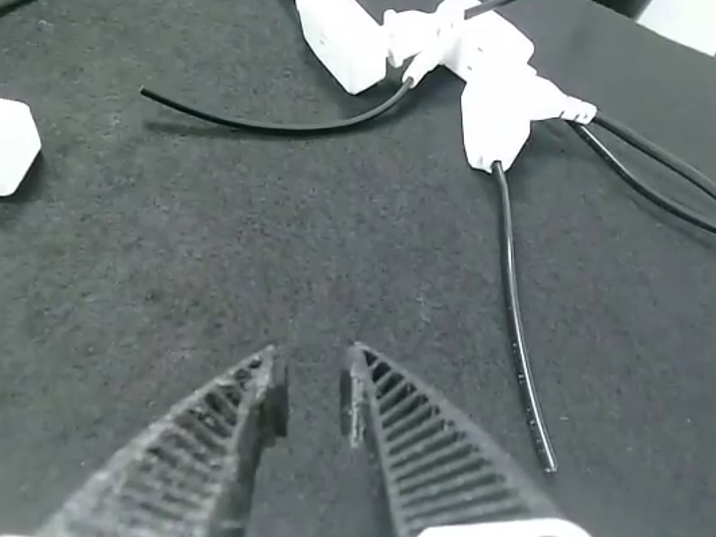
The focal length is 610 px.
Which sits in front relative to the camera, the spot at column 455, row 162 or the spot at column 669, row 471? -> the spot at column 669, row 471
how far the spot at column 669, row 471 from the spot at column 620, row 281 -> 7.3 cm
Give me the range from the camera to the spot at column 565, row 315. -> 23.0 cm
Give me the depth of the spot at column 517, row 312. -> 21.8 cm
